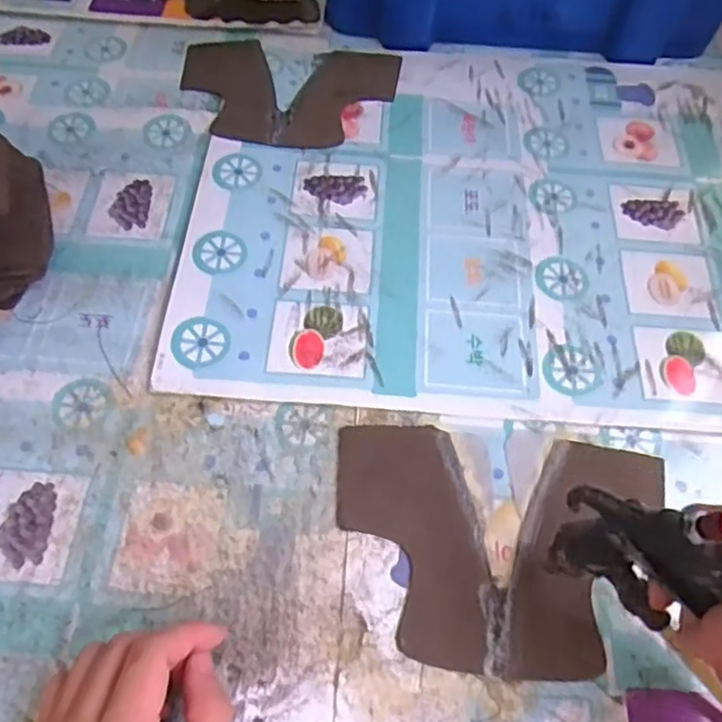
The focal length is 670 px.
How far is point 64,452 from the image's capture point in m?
0.422

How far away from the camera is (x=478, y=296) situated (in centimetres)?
49.0

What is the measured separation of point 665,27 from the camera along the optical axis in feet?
2.056

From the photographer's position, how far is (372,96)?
1.996 ft

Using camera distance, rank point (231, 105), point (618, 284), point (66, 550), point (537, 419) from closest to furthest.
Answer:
point (66, 550)
point (537, 419)
point (618, 284)
point (231, 105)

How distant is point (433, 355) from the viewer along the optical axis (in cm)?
46.4

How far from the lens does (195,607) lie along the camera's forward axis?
1.241 feet

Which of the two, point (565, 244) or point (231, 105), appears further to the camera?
point (231, 105)

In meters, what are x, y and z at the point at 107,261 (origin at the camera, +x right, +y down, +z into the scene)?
(-0.192, -0.076, 0.506)

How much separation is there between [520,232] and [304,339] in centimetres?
19.4

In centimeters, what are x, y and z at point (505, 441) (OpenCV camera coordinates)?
(9.4, 5.2, 43.4)

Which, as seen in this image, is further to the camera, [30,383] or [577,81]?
[577,81]

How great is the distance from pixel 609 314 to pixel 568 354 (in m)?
0.051

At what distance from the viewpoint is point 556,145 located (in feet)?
1.905

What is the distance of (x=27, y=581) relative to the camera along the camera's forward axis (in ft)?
1.254

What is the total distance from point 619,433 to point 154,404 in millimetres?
308

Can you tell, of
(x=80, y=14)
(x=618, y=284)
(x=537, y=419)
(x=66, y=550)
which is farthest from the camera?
(x=80, y=14)

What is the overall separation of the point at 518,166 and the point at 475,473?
0.283 m

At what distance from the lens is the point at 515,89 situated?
0.618 meters

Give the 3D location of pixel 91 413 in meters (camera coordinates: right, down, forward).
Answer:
(-0.177, 0.035, 0.437)

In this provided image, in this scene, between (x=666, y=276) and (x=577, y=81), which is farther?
(x=577, y=81)

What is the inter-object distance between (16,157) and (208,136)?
0.153 metres

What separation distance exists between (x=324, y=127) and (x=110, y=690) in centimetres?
45.9
